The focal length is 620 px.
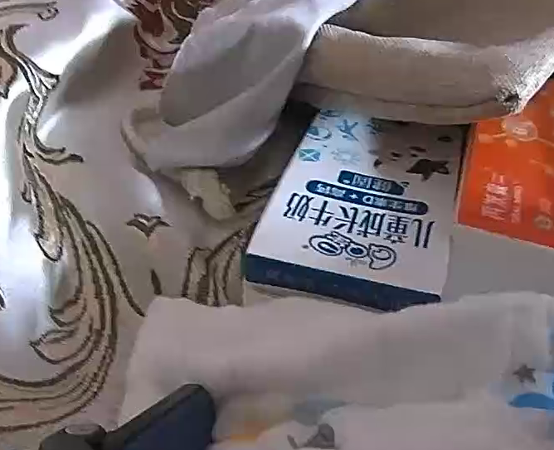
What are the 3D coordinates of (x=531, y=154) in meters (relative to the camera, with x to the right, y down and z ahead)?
(0.077, -0.022, 0.179)

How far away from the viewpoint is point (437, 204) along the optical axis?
0.577 feet

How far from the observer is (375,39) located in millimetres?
185

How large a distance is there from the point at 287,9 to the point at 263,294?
0.098 metres

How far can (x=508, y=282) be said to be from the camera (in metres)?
0.163

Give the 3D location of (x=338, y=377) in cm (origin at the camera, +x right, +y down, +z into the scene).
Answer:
(1.3, 3.4, 13.4)

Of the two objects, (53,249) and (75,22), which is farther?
(75,22)

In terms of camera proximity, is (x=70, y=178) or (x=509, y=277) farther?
(x=70, y=178)

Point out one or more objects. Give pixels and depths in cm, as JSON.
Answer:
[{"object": "grey-white sock", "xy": [236, 76], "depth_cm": 20.1}, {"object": "blue milk carton", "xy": [353, 218], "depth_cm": 17.0}, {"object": "orange carton", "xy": [553, 193], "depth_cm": 16.8}, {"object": "grey cloth", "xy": [445, 51], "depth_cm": 16.9}, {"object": "white printed cloth", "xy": [403, 424], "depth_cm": 12.5}]

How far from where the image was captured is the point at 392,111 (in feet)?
0.602

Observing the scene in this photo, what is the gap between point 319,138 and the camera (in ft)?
0.658

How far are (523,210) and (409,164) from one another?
0.140ft

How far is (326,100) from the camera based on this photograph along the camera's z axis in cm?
20.3

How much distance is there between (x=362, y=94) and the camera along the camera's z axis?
0.627 ft

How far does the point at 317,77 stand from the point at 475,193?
0.065m

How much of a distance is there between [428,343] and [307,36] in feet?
0.351

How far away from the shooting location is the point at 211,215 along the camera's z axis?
205 mm
